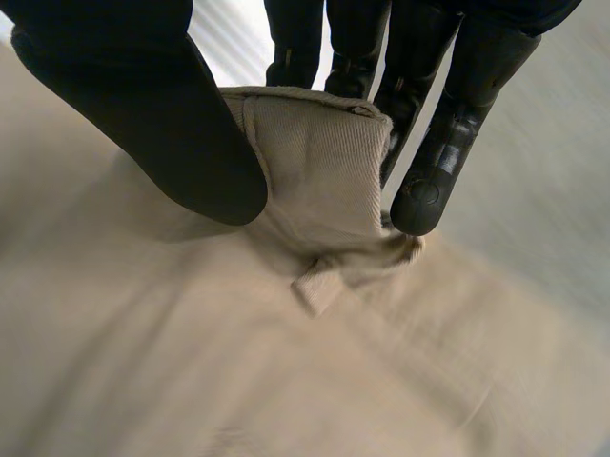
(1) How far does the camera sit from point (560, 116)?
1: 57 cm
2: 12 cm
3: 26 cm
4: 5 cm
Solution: 1
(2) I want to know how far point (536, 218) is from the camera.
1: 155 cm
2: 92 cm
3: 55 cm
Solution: 3
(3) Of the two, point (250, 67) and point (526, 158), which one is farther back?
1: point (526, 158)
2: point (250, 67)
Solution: 1
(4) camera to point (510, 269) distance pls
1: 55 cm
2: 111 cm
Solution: 1
